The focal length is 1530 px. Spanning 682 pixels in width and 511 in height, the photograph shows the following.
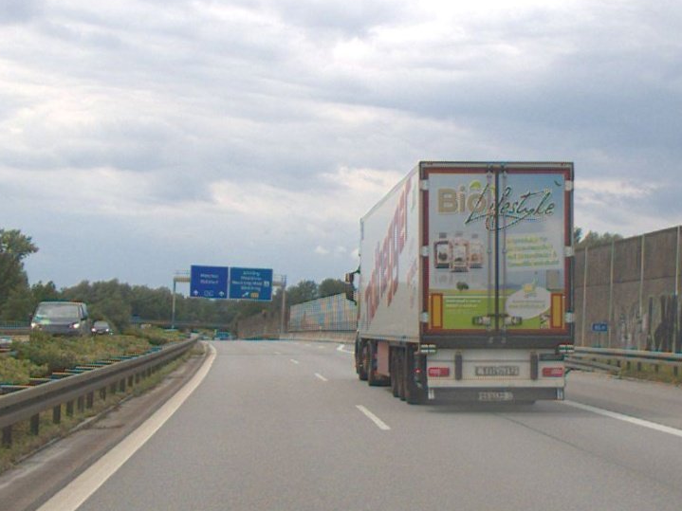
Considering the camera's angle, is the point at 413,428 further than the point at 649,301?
No

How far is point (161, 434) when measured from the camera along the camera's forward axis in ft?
65.6

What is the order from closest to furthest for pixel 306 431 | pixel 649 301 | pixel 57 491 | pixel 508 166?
pixel 57 491
pixel 306 431
pixel 508 166
pixel 649 301

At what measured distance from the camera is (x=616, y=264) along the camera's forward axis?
52778mm

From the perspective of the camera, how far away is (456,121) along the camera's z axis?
79.6 ft

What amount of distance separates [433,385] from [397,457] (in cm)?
993

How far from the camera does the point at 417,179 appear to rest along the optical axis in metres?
26.2

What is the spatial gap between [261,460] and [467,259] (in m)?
8.60

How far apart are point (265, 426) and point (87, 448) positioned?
431 cm

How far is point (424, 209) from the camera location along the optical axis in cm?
2465

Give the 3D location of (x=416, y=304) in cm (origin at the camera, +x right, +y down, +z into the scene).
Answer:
(131, 82, 2650)

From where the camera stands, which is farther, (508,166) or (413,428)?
(508,166)

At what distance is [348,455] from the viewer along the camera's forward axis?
1725 centimetres

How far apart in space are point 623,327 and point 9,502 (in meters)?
40.6

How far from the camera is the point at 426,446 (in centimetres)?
1840

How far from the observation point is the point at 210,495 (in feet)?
43.3

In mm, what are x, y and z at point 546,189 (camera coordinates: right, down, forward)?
(3299, -1006, 24642)

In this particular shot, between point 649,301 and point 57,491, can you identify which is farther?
point 649,301

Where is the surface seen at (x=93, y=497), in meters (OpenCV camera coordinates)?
(-2.13, 1.98, 13.07)

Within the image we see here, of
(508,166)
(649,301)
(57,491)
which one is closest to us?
(57,491)

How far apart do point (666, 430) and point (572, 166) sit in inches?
214

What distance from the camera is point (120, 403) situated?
27.0m

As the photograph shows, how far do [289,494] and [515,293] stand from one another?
1175 centimetres
